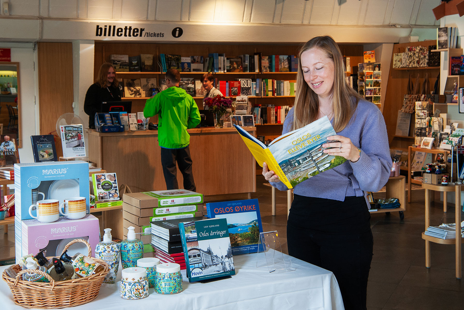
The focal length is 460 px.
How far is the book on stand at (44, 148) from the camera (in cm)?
382.4
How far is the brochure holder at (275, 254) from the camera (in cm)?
186.9
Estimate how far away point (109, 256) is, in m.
1.636
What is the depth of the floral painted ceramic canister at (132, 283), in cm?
147.0
